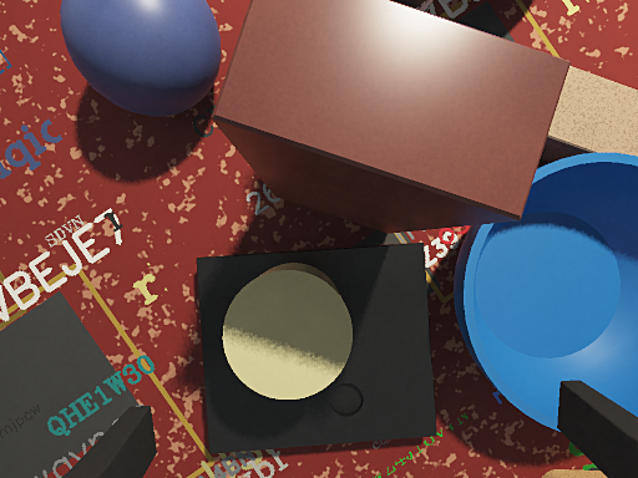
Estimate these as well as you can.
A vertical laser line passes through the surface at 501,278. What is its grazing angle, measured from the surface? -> ~90 deg
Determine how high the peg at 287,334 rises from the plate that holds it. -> ~5 centimetres
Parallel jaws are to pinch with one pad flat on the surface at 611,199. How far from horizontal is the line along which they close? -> ~34 deg
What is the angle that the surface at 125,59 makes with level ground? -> ~39 deg
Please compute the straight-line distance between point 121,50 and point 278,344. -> ~13 centimetres
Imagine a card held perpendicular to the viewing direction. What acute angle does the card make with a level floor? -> ~1 deg
